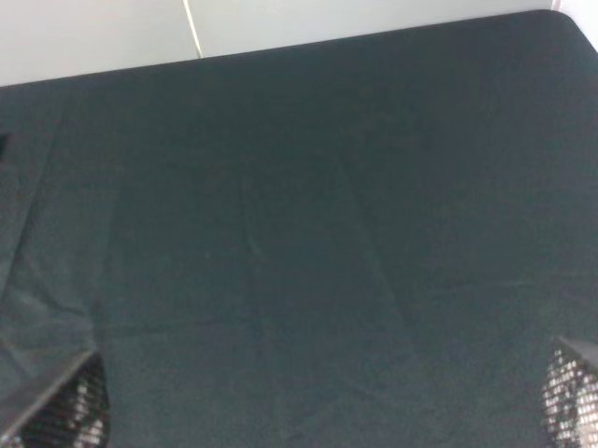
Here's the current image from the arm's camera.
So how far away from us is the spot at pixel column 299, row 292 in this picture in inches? Roughly 17.2 in.
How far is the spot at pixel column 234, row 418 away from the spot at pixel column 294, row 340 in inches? I'd say 2.7 in.
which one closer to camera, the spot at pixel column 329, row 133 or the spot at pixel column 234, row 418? The spot at pixel column 234, row 418 is closest.
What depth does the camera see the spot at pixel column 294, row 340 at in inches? Depth: 16.2 in.
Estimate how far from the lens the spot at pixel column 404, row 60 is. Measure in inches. The camera is 24.8 in from the spot at pixel column 404, row 60.
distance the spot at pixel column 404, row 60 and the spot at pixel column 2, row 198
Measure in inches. Around 17.0 in.
